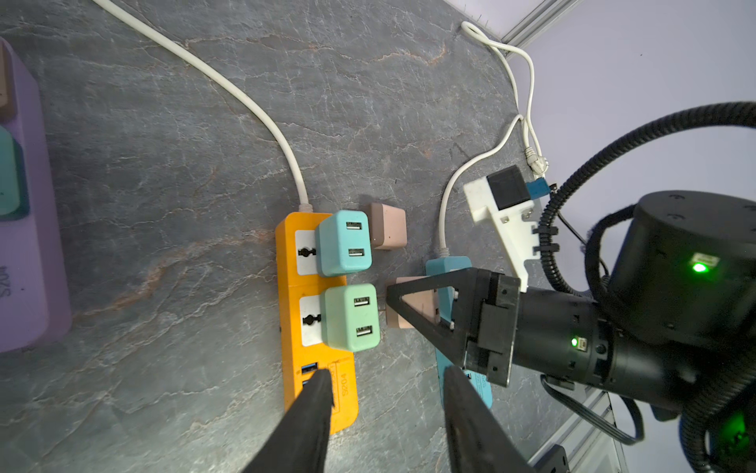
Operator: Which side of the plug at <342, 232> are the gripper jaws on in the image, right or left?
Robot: Right
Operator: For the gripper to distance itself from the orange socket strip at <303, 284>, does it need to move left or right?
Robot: Right
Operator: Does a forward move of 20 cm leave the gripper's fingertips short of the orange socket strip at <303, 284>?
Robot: No
